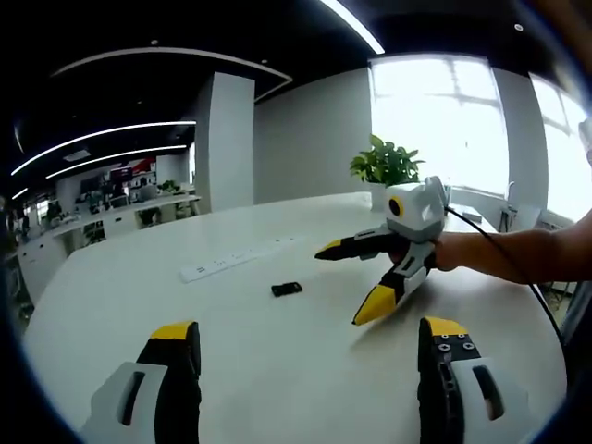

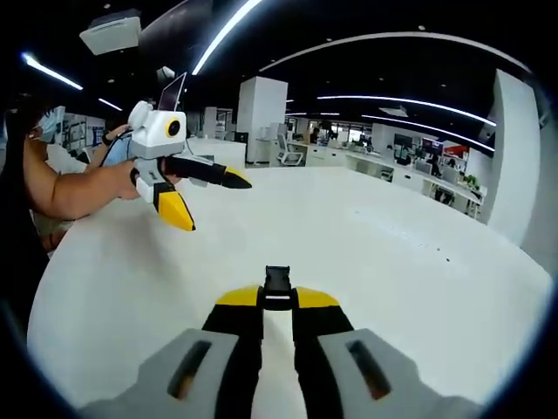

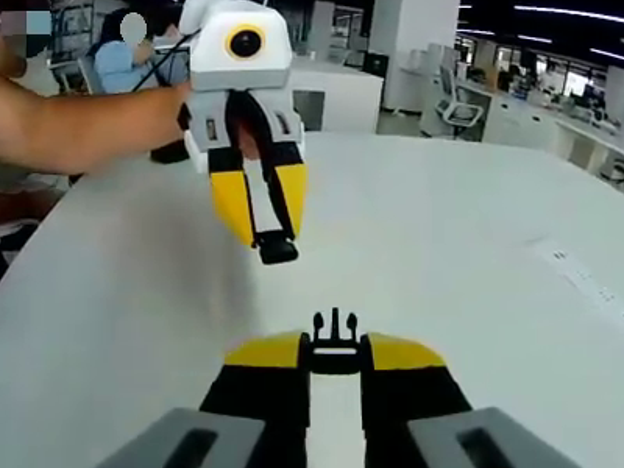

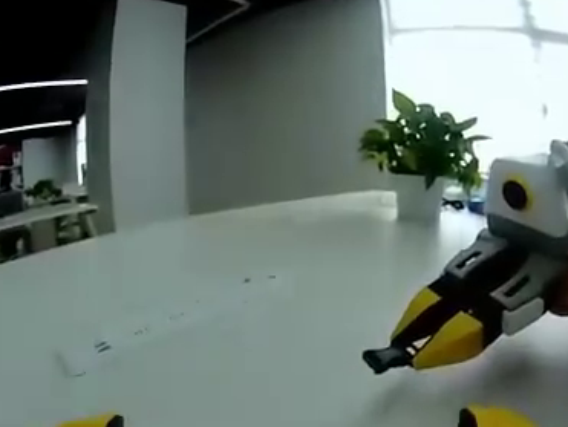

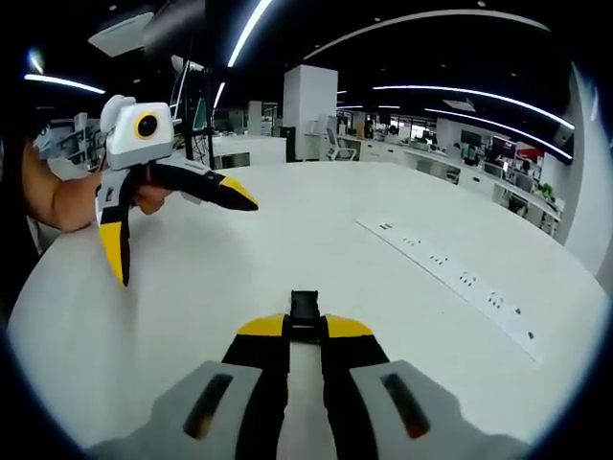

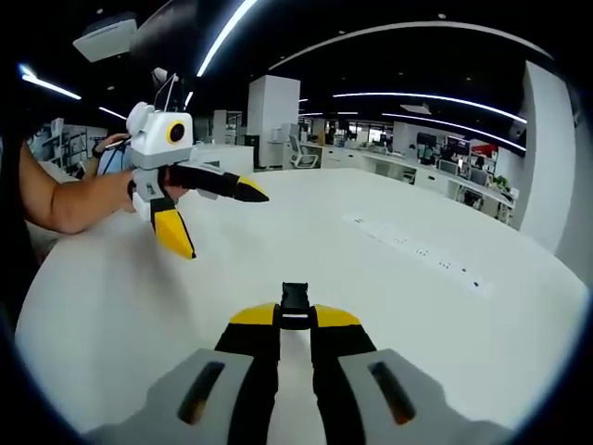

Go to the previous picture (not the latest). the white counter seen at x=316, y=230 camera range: 24 cm
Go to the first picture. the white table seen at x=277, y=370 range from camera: 14 cm
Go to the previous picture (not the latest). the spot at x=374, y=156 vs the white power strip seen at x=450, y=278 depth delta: 243 cm
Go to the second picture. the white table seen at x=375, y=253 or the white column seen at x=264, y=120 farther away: The white column
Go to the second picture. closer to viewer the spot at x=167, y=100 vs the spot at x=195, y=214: The spot at x=195, y=214
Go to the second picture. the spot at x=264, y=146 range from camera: 449 cm
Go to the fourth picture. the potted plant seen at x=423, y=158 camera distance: 76 cm
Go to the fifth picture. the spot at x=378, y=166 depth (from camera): 68 cm
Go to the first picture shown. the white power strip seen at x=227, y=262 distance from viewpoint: 35 cm
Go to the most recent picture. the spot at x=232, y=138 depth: 529 cm
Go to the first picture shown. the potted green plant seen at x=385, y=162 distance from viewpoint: 83 cm
